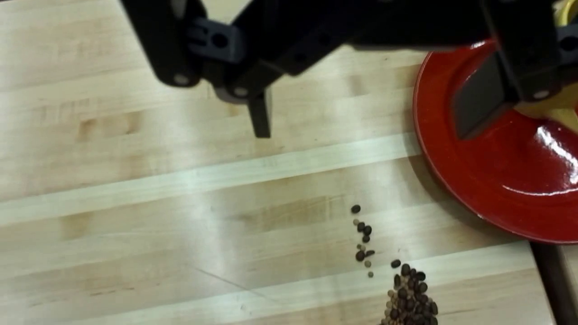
- distance from camera to the surface at (529, 259) (centimeters): 27.0
- estimated depth of the surface at (510, 132) (centimeters): 29.0
- line length the surface at (470, 225) to the surface at (510, 132) (centimeters): 9.1
- depth of the surface at (469, 203) (centimeters): 26.6
- farther from camera (the surface at (151, 83) vs the surface at (62, 287)): surface at (151, 83)
- the surface at (470, 225) camera range (centimeters): 27.6
